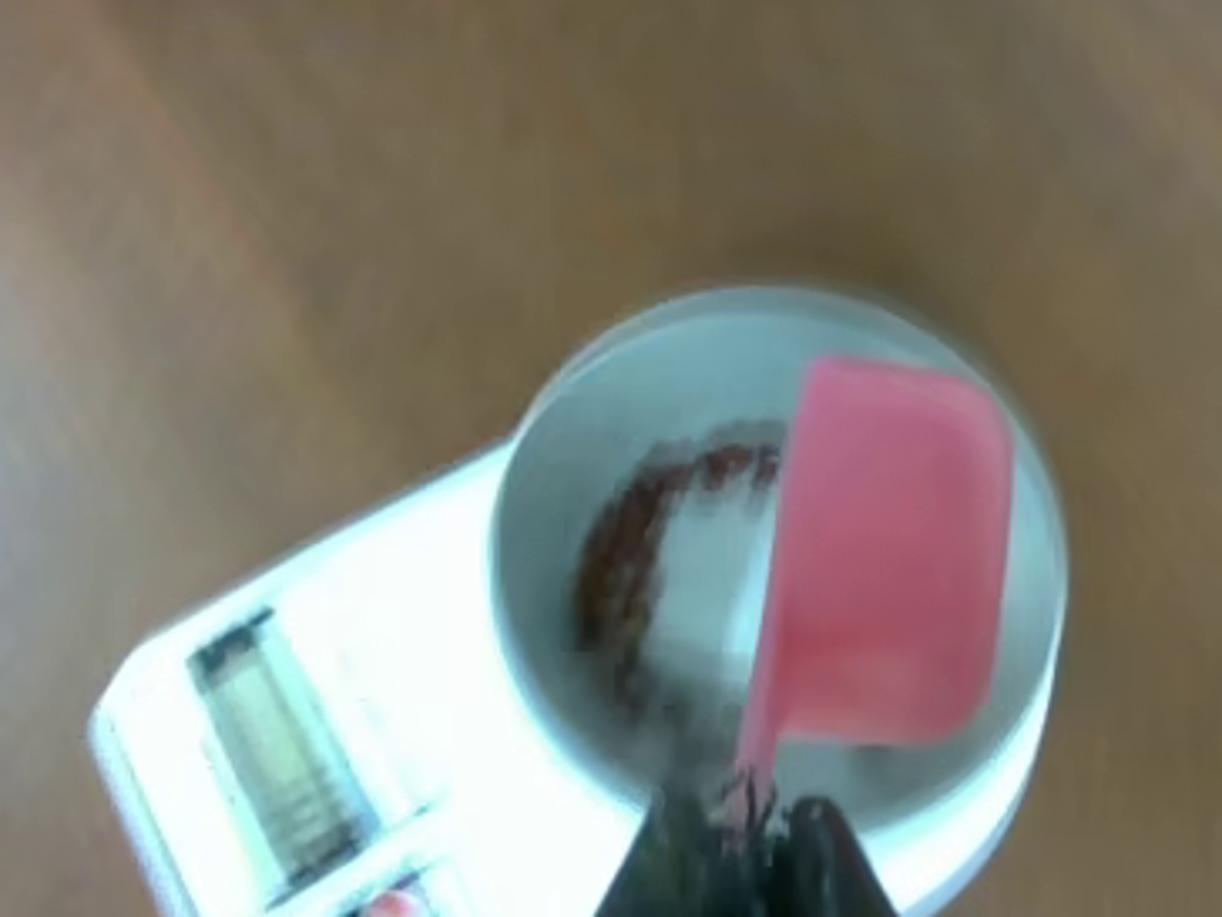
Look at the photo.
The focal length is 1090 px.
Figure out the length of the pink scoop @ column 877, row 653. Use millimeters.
39 millimeters
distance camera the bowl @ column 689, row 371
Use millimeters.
261 millimeters
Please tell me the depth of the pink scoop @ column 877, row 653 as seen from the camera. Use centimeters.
10.9 centimeters
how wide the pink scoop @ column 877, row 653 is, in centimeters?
2.3 centimeters
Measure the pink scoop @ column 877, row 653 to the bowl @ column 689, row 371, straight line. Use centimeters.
15.9 centimeters
